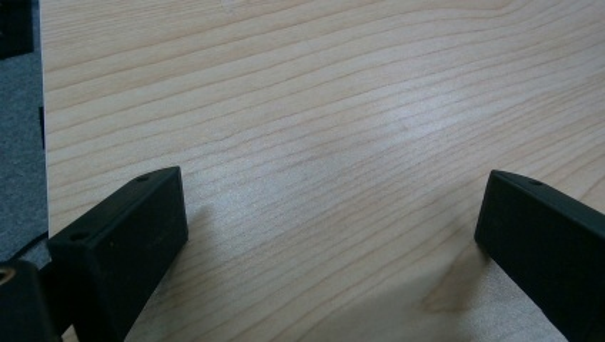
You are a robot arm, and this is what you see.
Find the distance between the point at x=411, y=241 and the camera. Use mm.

97

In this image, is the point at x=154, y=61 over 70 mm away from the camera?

yes

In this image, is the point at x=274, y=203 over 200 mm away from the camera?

no

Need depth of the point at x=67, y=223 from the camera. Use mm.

100

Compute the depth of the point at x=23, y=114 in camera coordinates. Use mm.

849

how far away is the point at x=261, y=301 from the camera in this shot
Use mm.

90

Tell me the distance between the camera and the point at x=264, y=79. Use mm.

125

